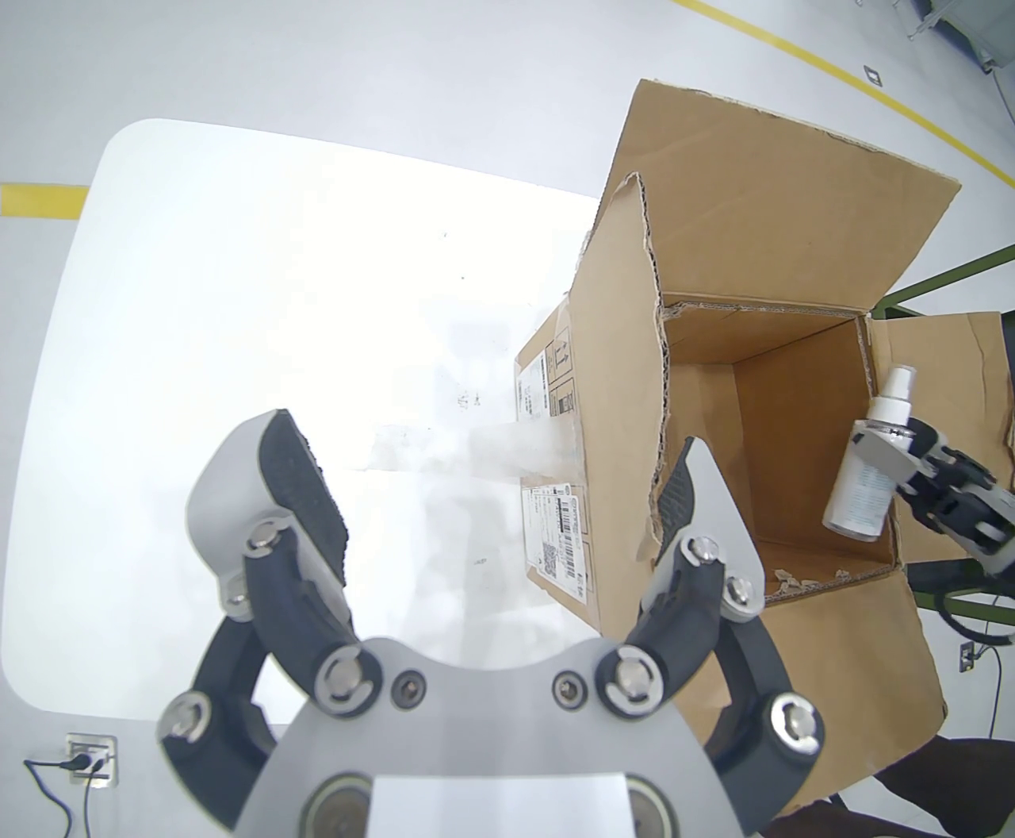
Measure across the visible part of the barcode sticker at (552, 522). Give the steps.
True span ~ 8.3 cm
Edge pixels: (549, 484), (559, 589)
Span in pixels = sqrt((559 - 549)**2 + (589 - 484)**2) = 105 px
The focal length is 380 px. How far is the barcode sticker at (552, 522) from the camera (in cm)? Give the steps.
Distance from the camera = focal length * true span / span in pixels = 380 * 8.3 / 105 = 30.0 cm
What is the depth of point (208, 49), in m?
0.399
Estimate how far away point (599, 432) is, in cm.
21.3
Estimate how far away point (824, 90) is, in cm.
161.1
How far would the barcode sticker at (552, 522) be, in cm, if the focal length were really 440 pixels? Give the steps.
Distance from the camera = focal length * true span / span in pixels = 440 * 8.3 / 105 = 34.8 cm
